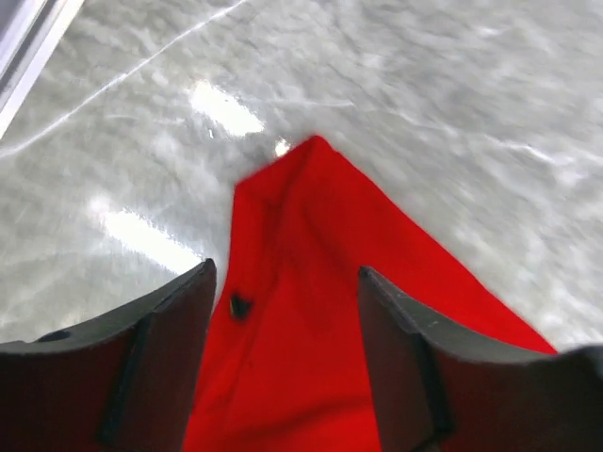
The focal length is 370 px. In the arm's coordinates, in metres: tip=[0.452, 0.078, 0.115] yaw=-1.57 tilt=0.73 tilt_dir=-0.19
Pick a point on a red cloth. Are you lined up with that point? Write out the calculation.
Red cloth: at (284, 383)
Where the gripper would land, going straight down: (268, 230)
Offset right in the picture ≈ 0.010 m
Offset up in the picture ≈ -0.114 m
Picture right, in the arm's axes = (cos(yaw), sin(yaw)) = (cos(-1.57), sin(-1.57)) = (0.001, -1.000)
Picture up, in the arm's axes = (-sin(yaw), cos(yaw)) = (1.000, 0.001)
Move = offset right × picture right + offset up × picture up = 0.010 × (0.001, -1.000) + (-0.114) × (1.000, 0.001) = (-0.114, -0.010) m
Goal = tip + move = (0.452, 0.078) + (-0.114, -0.010) = (0.338, 0.068) m
Length of the move = √((-0.114)² + (-0.010)²) = 0.114 m
Lined up (within 0.02 m)? 0.114 ≥ 0.02, so no
